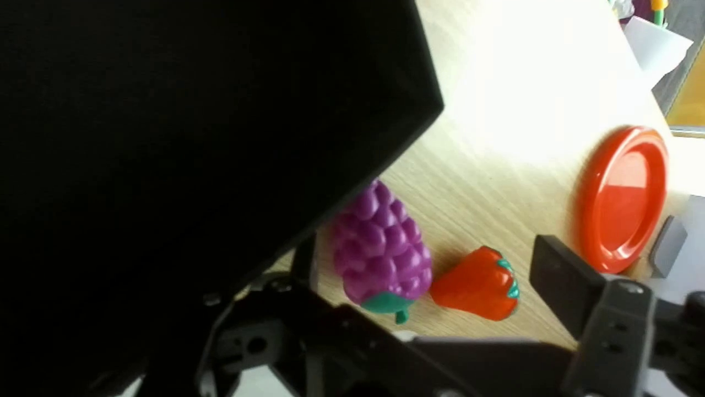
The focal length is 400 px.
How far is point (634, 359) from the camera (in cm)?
8.1
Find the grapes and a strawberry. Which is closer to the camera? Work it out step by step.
Grapes: pixel (383, 248), depth ≈ 18.2 cm
Strawberry: pixel (477, 287), depth ≈ 23.6 cm
Compare the depths: 18.2 < 23.6
Answer: grapes
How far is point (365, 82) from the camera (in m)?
0.189
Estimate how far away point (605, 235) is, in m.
0.359
